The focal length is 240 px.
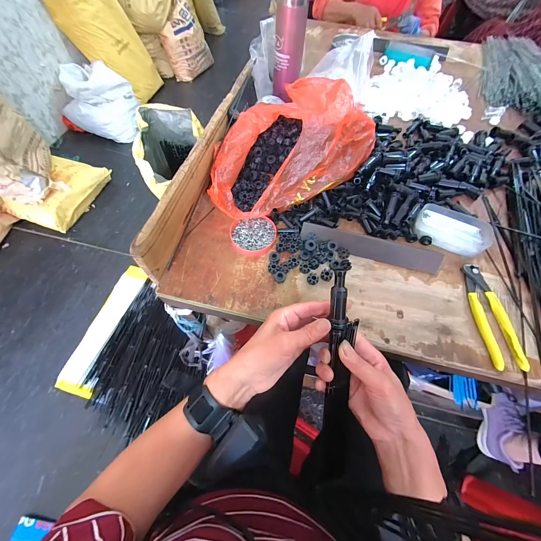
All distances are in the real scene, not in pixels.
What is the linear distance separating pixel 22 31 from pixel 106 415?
2.109 metres

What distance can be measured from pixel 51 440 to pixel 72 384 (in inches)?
7.85

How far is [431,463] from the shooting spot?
0.840 feet

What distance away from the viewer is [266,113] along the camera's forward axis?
46.2 centimetres

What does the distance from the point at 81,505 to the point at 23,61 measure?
2234 millimetres

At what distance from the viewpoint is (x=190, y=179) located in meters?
0.412

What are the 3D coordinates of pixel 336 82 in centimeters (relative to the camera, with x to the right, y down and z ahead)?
(10.7, -30.5, 39.1)

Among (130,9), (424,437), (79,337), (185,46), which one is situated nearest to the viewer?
(424,437)

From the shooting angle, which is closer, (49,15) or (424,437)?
(424,437)

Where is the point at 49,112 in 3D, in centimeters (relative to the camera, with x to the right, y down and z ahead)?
(-146.2, -104.8, 159.4)

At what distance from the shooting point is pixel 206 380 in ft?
0.903

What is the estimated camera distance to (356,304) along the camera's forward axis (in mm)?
385

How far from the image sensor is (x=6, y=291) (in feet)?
3.934

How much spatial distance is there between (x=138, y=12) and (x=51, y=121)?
1.038 metres

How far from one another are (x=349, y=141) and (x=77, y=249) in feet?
4.946

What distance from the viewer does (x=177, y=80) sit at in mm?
2244

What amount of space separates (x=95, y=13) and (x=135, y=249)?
87.28 inches

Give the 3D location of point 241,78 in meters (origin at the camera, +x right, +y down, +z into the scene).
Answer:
(-0.068, -0.441, 0.553)

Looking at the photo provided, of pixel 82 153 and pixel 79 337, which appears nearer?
pixel 79 337

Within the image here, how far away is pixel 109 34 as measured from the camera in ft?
5.343

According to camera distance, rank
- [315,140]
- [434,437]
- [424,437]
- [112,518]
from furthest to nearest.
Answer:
[434,437]
[315,140]
[424,437]
[112,518]

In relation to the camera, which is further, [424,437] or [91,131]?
[91,131]

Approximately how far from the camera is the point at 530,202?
498 mm
